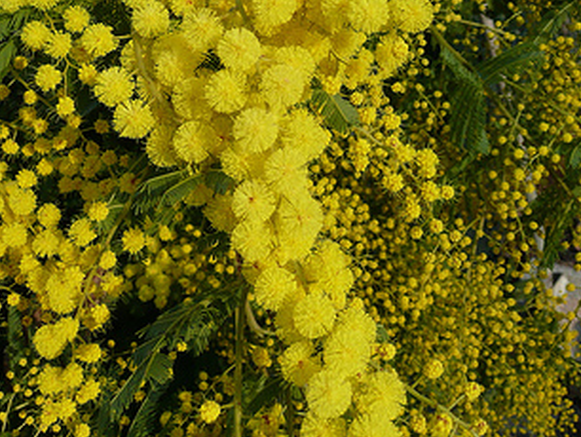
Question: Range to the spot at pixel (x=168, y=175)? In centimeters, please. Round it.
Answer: 15 centimeters or so.

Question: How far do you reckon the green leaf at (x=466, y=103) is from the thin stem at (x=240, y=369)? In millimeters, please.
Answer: Best guess: 87 millimeters.

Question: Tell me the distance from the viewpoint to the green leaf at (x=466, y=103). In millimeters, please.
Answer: About 204 millimeters from the camera.

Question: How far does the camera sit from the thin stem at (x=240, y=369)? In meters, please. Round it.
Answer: I'd say 0.17 meters.

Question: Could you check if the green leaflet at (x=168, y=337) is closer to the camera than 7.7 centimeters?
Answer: nope

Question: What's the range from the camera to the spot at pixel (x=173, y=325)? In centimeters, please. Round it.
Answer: Depth: 18 centimeters.

